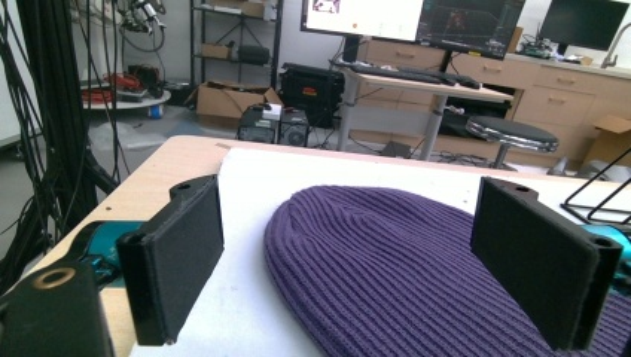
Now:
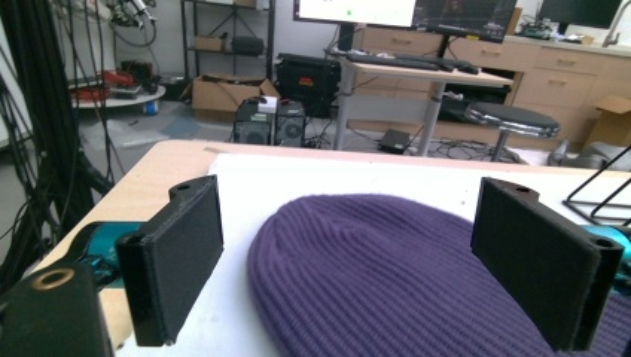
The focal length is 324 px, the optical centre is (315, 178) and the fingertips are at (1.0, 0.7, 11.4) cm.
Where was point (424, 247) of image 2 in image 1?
[430, 235]
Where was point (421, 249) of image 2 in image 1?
[427, 236]
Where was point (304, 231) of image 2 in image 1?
[317, 215]
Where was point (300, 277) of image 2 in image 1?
[315, 252]
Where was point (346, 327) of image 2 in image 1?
[358, 296]
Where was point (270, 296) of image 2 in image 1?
[287, 267]
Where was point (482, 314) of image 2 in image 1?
[485, 291]
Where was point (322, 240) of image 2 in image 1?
[333, 223]
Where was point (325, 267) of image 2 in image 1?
[337, 245]
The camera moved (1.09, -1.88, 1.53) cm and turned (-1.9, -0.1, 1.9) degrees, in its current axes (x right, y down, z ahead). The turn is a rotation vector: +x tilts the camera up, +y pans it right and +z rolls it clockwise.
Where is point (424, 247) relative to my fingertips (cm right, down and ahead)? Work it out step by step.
In image 1: (430, 235)
Lens distortion: small
Corrected for the turn = (430, 235) rotated by (1.9, 0.1, -1.9) degrees = (432, 220)
Parallax in y = 220 − 247 = -27 px
Pixels from centre = 220 − 178 = 42 px
Depth = (focal length × move down − pixels from centre × move ahead) ÷ parallax = (324 × (-1.88) − 42 × 1.53) ÷ (-27) = (-609.12 − 64.26) ÷ (-27) = -673.38 ÷ (-27) = 24.9 cm
Right of the camera = (x − centre x) × depth ÷ focal length = (424 − 315) × 24.9 ÷ 324 = 8.4 cm
Down from the camera = (y − centre y) × depth ÷ focal length = (247 − 178) × 24.9 ÷ 324 = 5.3 cm
Offset = (right, down, depth) − fingertips = (8.4, 5.3, 24.9) − (1.0, 0.7, 11.4) = (7.4, 4.6, 13.5) cm
Between the fingers? no
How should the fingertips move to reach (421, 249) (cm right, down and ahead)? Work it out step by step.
In image 1: (427, 236)
Lens distortion: small
Corrected for the turn = (427, 236) rotated by (1.9, 0.1, -1.9) degrees = (429, 221)
Parallax in y = 221 − 249 = -28 px
Pixels from centre = 221 − 178 = 43 px
Depth = (focal length × move down − pixels from centre × move ahead) ÷ parallax = (324 × (-1.88) − 43 × 1.53) ÷ (-28) = (-609.12 − 65.79) ÷ (-28) = -674.91 ÷ (-28) = 24.1 cm
Right of the camera = (x − centre x) × depth ÷ focal length = (421 − 315) × 24.1 ÷ 324 = 7.9 cm
Down from the camera = (y − centre y) × depth ÷ focal length = (249 − 178) × 24.1 ÷ 324 = 5.3 cm
Offset = (right, down, depth) − fingertips = (7.9, 5.3, 24.1) − (1.0, 0.7, 11.4) = (6.9, 4.6, 12.7) cm
Between the fingers? no
